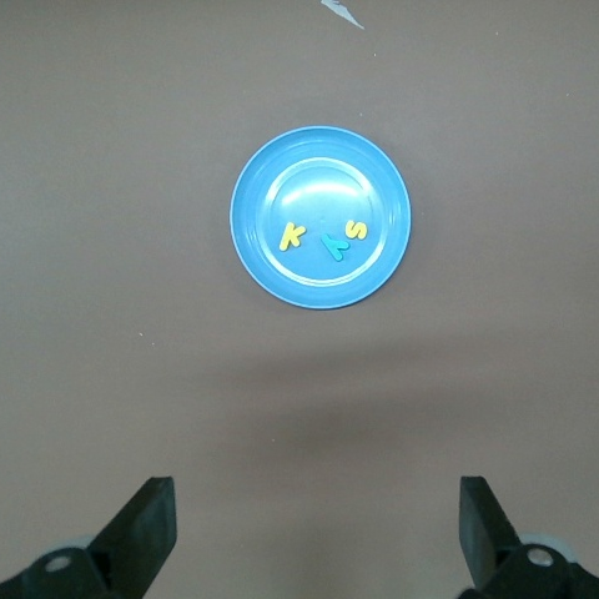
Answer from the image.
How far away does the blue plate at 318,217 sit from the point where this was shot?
The camera is 54.7 cm from the blue plate at 318,217.

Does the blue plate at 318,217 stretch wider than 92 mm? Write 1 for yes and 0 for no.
1

